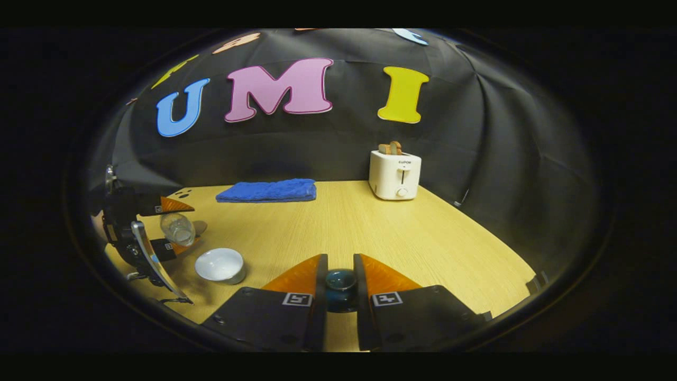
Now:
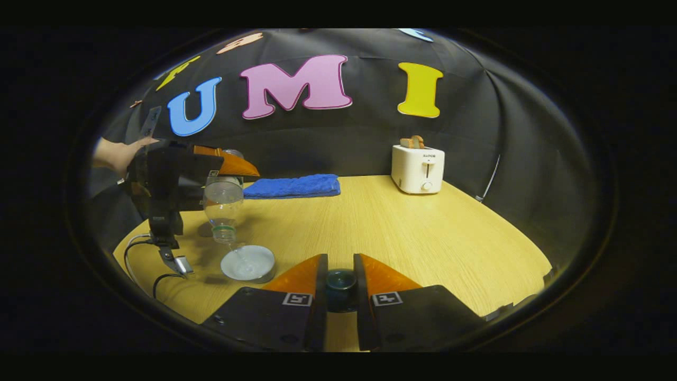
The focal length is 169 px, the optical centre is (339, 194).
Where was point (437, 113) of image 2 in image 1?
[417, 119]
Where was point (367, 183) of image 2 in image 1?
[343, 189]
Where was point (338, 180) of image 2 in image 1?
[315, 185]
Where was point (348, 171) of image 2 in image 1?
[325, 176]
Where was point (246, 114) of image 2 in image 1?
[228, 117]
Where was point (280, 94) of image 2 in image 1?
[262, 97]
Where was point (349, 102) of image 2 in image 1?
[329, 107]
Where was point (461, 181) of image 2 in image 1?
[438, 187]
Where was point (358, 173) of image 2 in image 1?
[335, 178]
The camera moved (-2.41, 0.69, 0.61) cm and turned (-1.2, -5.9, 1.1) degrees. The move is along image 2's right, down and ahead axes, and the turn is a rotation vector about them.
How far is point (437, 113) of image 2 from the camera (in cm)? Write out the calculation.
Match in image 1: (417, 119)
Lens distortion: too large to triangulate
Depth: about 53.5 cm
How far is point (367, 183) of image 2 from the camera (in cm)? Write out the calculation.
Match in image 1: (343, 189)
Lens distortion: small
With the camera's turn undone = (343, 189) rotated by (1.2, 5.9, -1.1) degrees = (360, 185)
Parallax in x = 360 - 367 = -7 px, too small to triangulate
Depth: about 64.8 cm
